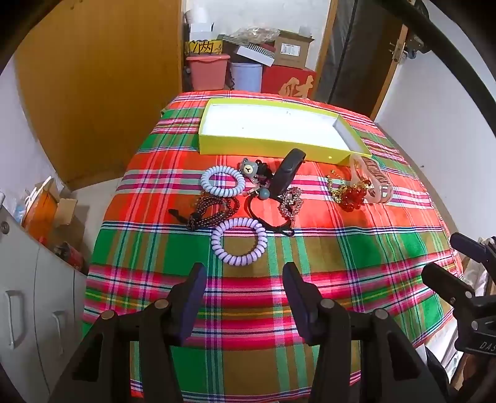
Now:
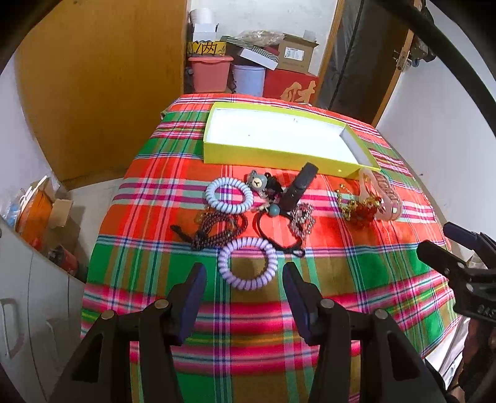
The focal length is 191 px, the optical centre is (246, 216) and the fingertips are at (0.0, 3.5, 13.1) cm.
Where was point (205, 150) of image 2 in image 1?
[201, 142]
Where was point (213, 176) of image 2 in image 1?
[208, 165]
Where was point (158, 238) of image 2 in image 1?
[157, 221]
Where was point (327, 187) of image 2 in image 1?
[318, 172]
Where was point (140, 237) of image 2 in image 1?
[141, 221]
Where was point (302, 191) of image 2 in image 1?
[289, 173]
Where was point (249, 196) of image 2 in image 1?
[241, 181]
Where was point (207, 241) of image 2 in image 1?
[201, 221]
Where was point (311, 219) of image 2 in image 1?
[299, 201]
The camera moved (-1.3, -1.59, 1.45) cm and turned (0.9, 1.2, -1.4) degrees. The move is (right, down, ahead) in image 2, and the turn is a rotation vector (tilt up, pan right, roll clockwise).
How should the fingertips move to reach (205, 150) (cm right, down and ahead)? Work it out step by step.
Match in image 1: (201, 142)
Lens distortion: small
Corrected for the turn = (201, 142) rotated by (-0.9, -1.2, 1.4) degrees = (199, 144)
Disparity in x = 199 − 205 = -6 px, too small to triangulate
Estimated depth ≈ 22.5 cm
Right of the camera ≈ -5.0 cm
Down from the camera ≈ -8.3 cm
Offset = (right, down, depth) − fingertips = (-5.0, -8.3, 22.5) − (0.0, 3.5, 13.1) = (-5.0, -11.8, 9.4) cm
Would closing now pinch that exact spot? no
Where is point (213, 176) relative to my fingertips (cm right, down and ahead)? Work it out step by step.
Match in image 1: (208, 165)
Lens distortion: small
Corrected for the turn = (208, 165) rotated by (-0.9, -1.2, 1.4) degrees = (205, 167)
Disparity in y = 167 − 176 = -9 px, too small to triangulate
Estimated depth ≈ 23.0 cm
Right of the camera ≈ -4.1 cm
Down from the camera ≈ -4.9 cm
Offset = (right, down, depth) − fingertips = (-4.1, -4.9, 23.0) − (0.0, 3.5, 13.1) = (-4.1, -8.4, 9.9) cm
Would closing now pinch that exact spot? no
